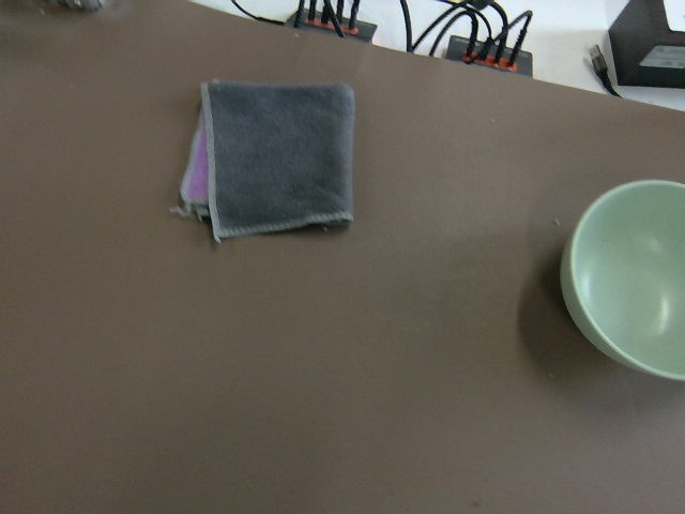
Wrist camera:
closer: the surface at <107, 172> or the surface at <584, 456>	The surface at <584, 456>
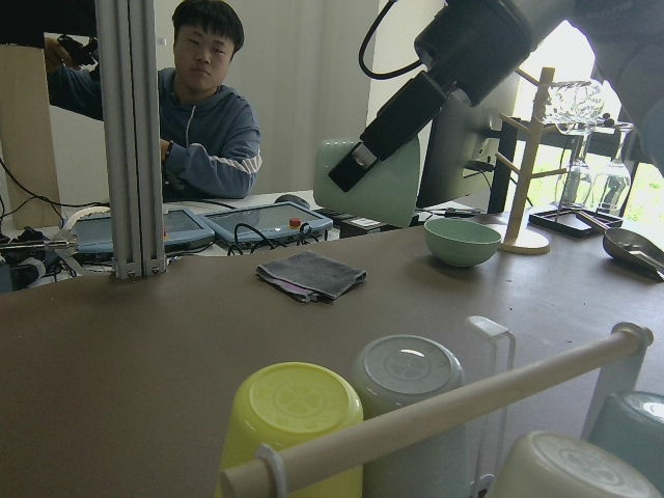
closer: the surface at <218, 393> or the surface at <337, 448>	The surface at <337, 448>
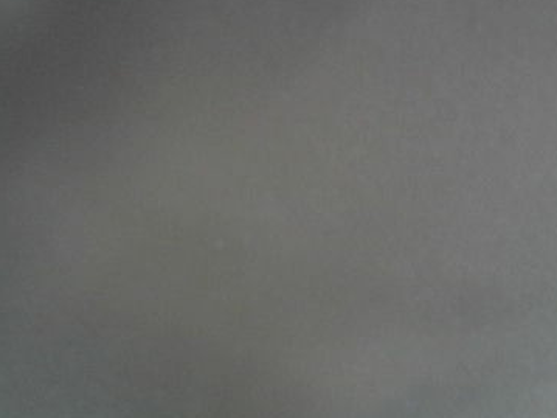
closer: the surface at <95, 6> or the surface at <210, 246>	The surface at <95, 6>
